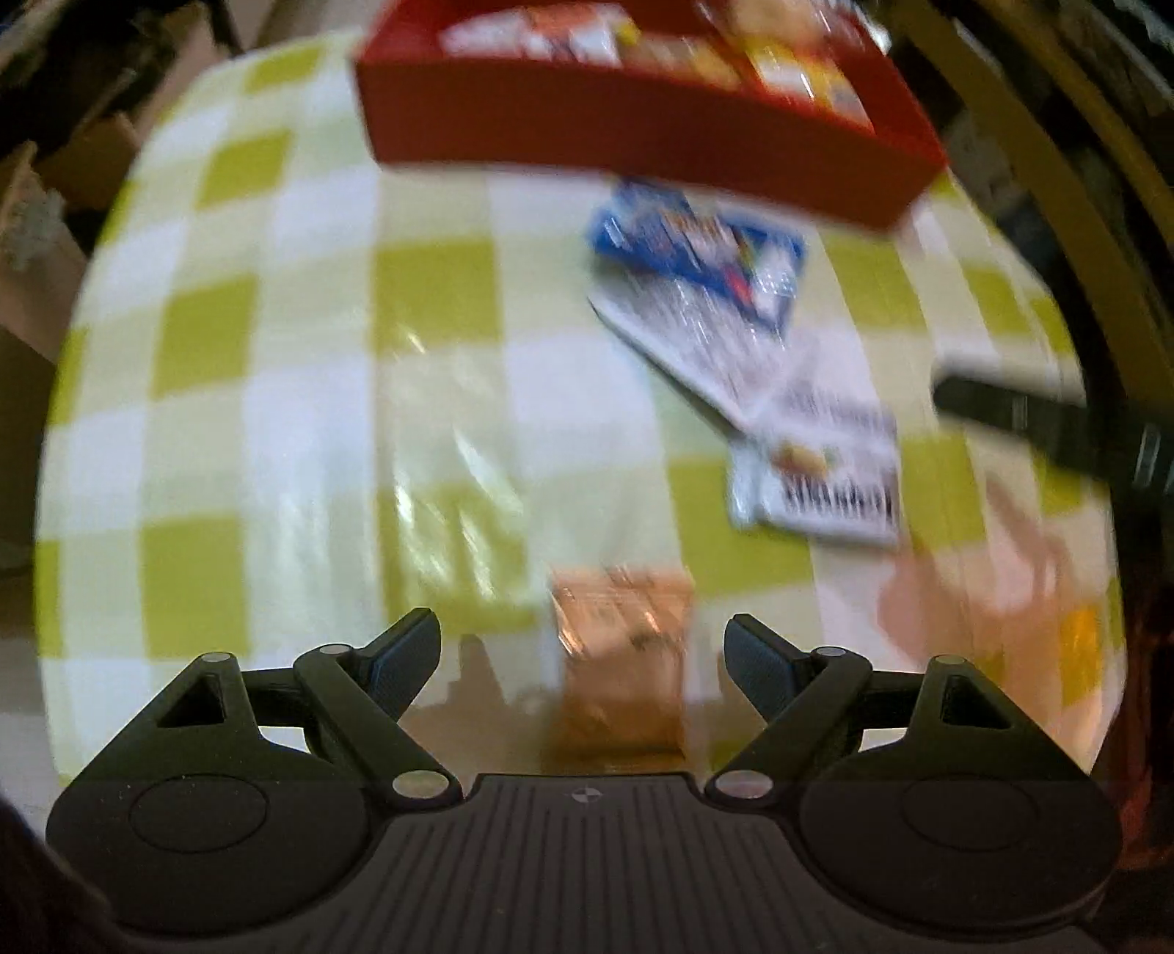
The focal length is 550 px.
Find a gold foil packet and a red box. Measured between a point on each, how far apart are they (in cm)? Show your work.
Gold foil packet: at (621, 621), depth ≈ 15.2 cm
Red box: at (430, 107), depth ≈ 19.1 cm
Gap in the image plane ≈ 22.2 cm
Depth gap = 19.1 − 15.2 = 3.9 cm
Distance = √(gap in the image plane² + depth gap²) = √(22.2² + 3.9²) = 22.5 cm
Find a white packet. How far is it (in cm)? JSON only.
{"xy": [817, 468], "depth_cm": 19.9}
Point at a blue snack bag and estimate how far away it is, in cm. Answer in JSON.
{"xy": [748, 263], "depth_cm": 21.4}
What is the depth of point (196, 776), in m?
0.05
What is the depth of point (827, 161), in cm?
21.0
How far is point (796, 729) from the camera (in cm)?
7.1
